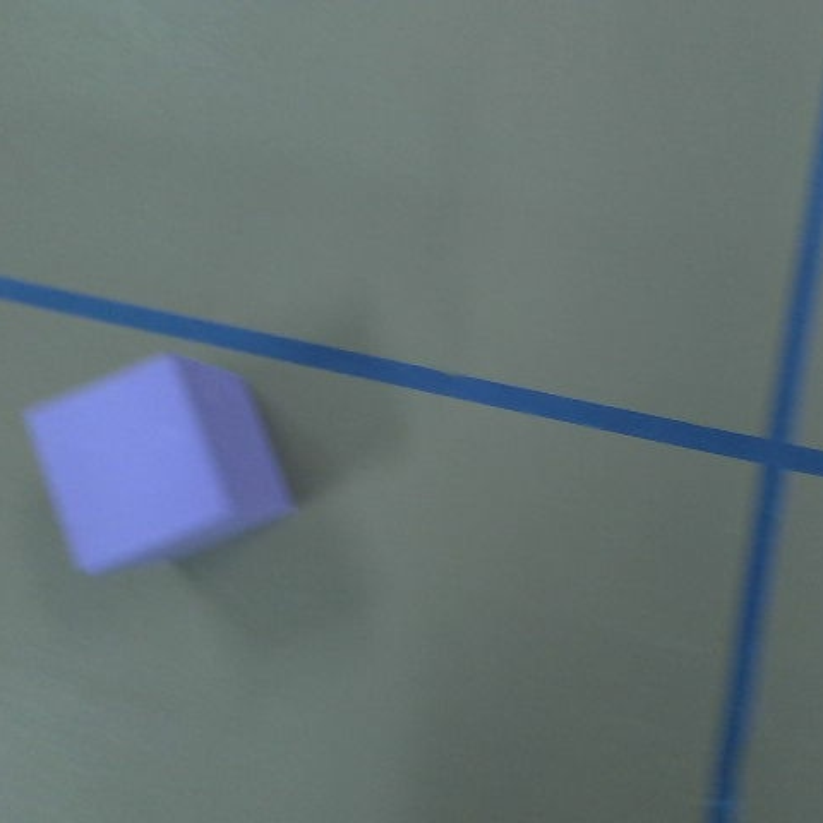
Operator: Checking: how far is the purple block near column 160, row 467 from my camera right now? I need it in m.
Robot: About 0.28 m.
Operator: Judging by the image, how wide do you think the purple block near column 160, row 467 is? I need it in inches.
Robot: About 3 in.
